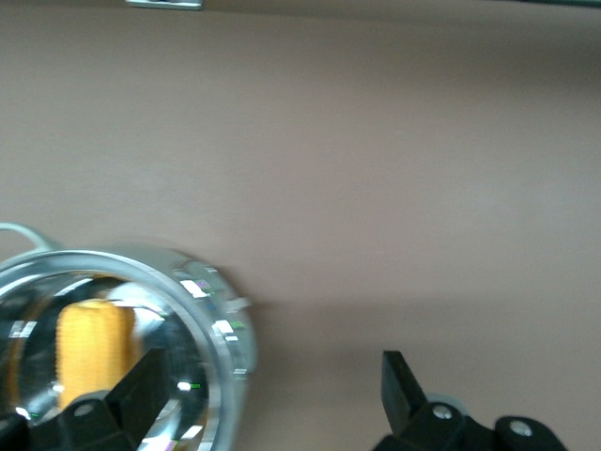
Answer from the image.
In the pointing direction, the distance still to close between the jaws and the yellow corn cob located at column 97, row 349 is 12.3 cm.
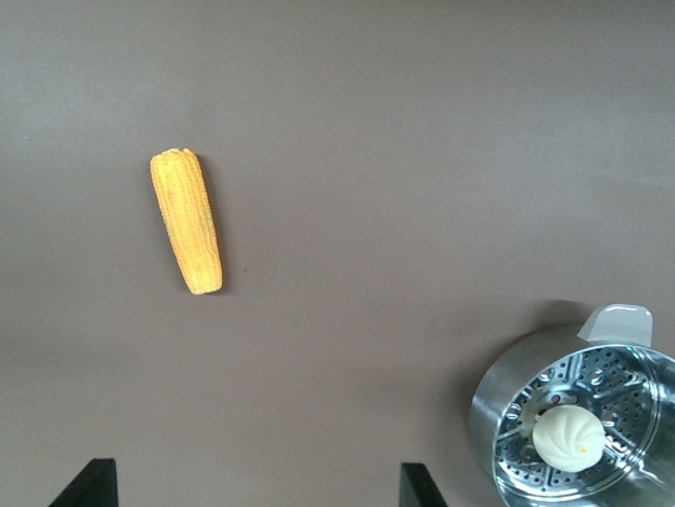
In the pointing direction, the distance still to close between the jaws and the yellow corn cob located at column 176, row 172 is 34.5 cm.
